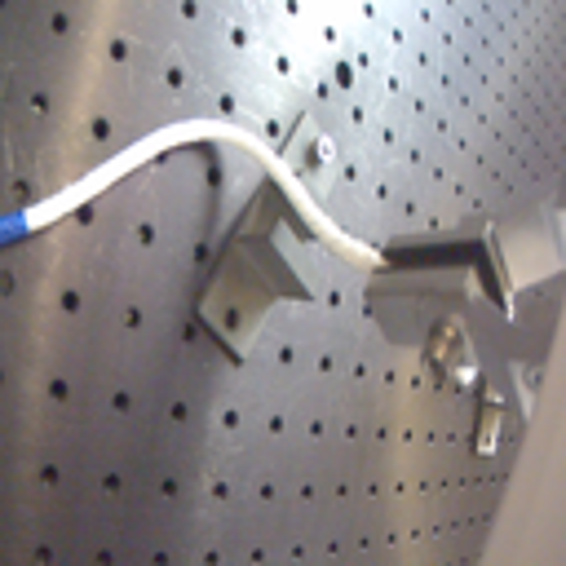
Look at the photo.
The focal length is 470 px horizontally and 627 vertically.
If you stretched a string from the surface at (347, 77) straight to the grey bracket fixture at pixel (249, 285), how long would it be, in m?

The distance is about 0.104 m.

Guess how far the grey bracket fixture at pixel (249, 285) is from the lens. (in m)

Roughly 0.195 m from the viewpoint.

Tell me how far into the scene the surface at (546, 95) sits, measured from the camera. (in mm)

396 mm from the camera.

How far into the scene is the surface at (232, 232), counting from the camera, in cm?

That's 19.3 cm.

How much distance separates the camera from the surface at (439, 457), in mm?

About 291 mm.

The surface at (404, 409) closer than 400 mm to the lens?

Yep

